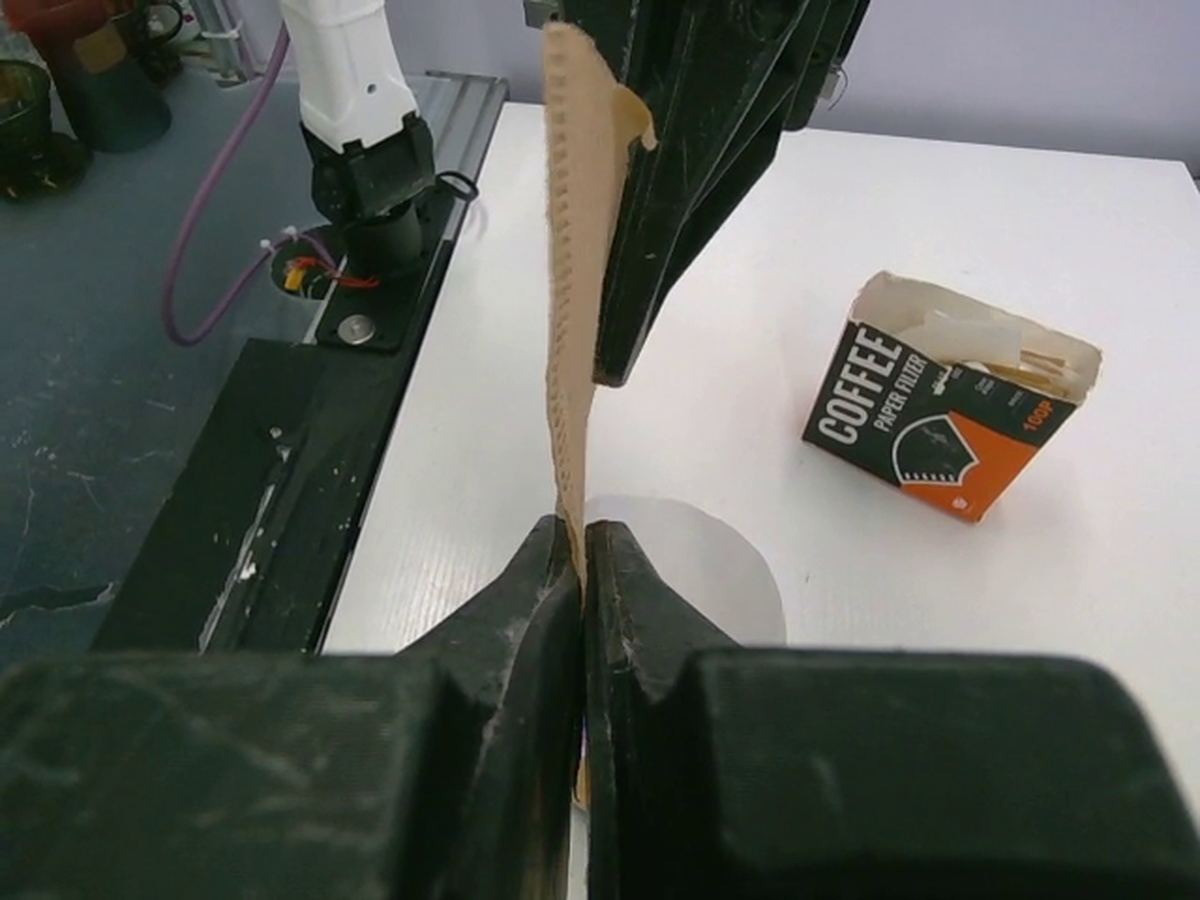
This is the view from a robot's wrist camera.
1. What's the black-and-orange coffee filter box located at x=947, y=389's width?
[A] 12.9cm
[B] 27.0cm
A
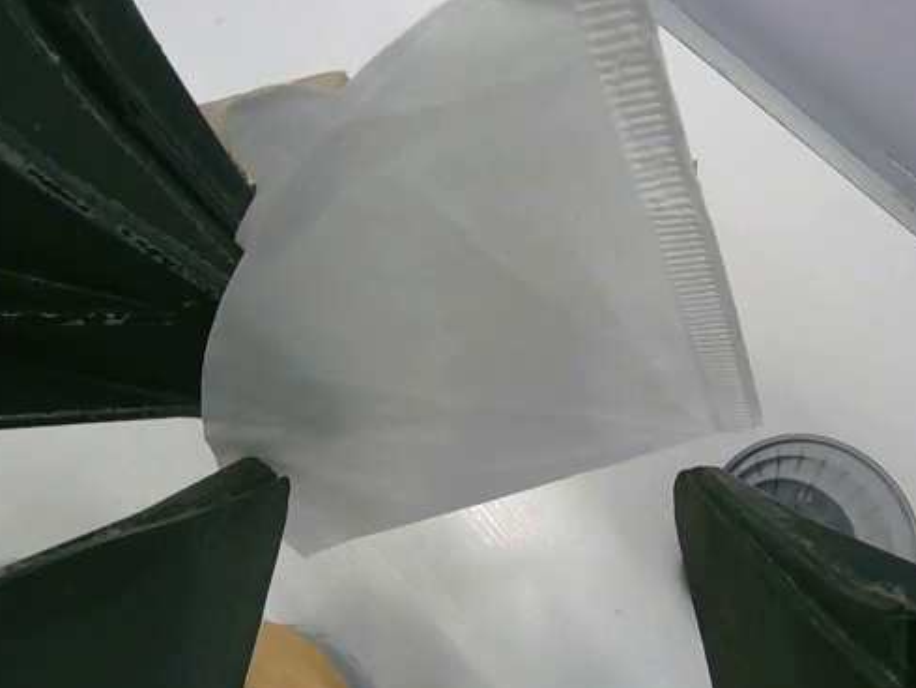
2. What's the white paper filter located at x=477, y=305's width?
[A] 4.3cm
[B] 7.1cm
B
